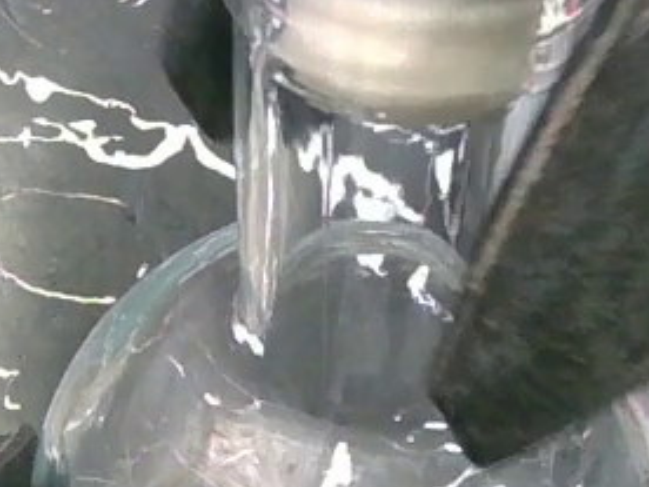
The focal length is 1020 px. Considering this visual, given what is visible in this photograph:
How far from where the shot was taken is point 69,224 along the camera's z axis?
0.912 ft

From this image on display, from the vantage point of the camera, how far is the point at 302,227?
0.09 m

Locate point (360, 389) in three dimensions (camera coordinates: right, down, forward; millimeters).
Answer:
(4, 14, 100)

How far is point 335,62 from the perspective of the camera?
0.08 metres

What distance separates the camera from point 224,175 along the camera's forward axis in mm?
298

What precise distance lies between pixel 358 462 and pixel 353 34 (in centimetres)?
4.7

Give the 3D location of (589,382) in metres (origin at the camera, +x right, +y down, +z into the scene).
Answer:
(0.019, 0.010, 0.072)

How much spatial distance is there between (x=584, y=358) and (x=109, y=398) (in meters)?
0.07

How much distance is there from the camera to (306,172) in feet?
0.28

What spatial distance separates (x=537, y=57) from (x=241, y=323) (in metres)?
0.04

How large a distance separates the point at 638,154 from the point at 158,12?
265 millimetres

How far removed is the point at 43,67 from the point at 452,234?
22.6cm

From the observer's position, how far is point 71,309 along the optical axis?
0.27 metres

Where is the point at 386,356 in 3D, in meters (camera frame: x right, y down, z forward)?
(0.006, 0.011, 0.097)

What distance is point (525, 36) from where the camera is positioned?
0.247 ft

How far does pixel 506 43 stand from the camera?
7.5 cm

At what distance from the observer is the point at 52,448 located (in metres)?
0.13

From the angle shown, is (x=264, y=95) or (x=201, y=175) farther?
(x=201, y=175)
